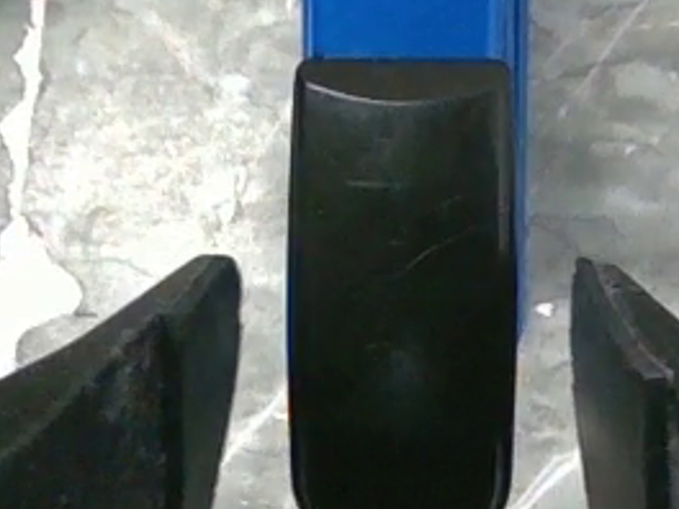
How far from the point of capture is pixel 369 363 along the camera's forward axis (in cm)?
13.3

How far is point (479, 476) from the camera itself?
5.34 inches

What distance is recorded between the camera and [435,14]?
0.13m

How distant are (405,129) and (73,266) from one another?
0.300 feet

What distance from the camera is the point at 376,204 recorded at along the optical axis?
0.420 ft

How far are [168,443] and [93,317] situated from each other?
91 millimetres

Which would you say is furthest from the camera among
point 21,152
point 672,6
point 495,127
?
point 21,152

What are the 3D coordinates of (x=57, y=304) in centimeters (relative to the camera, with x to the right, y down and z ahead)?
(-4.9, 0.8, 20.2)

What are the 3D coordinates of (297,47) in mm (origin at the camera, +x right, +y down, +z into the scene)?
(-7, -34, 180)

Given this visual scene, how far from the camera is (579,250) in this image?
18.8 cm

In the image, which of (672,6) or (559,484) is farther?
(559,484)

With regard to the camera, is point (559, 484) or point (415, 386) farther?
point (559, 484)

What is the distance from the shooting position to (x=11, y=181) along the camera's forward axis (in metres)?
0.19

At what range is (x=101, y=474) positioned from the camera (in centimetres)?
9.5

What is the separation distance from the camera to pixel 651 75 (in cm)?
17.5

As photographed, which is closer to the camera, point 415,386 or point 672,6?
point 415,386

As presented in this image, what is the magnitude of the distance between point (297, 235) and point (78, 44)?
7.2cm

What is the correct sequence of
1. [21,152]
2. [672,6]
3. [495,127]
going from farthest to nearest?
[21,152], [672,6], [495,127]

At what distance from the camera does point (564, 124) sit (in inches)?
7.08

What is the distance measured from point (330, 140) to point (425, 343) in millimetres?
26

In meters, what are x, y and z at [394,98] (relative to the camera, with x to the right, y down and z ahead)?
(0.006, -0.018, 0.126)
